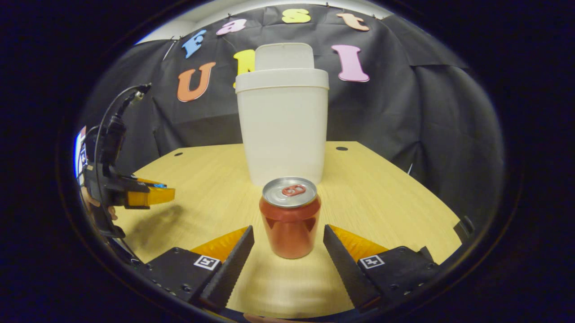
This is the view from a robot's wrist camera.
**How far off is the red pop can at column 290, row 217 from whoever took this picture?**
5.1 in.

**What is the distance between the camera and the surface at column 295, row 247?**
5.9 in.

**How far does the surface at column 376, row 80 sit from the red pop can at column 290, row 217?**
33.4 in.

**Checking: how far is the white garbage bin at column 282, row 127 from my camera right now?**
11.3 in.

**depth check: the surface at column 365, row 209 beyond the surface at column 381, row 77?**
Nope.

